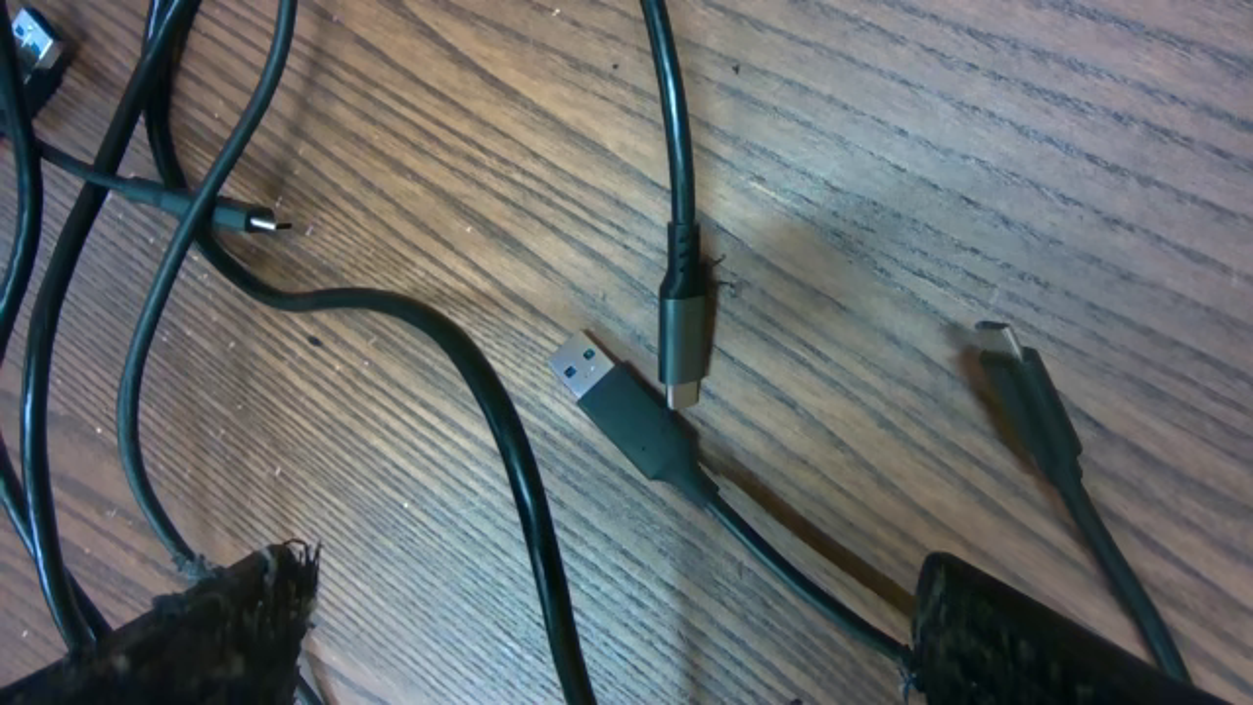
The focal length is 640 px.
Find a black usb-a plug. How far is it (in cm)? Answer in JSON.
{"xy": [633, 418], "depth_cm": 14.6}
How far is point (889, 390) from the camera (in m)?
0.139
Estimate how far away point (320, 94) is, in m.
0.169
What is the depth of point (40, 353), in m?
0.152
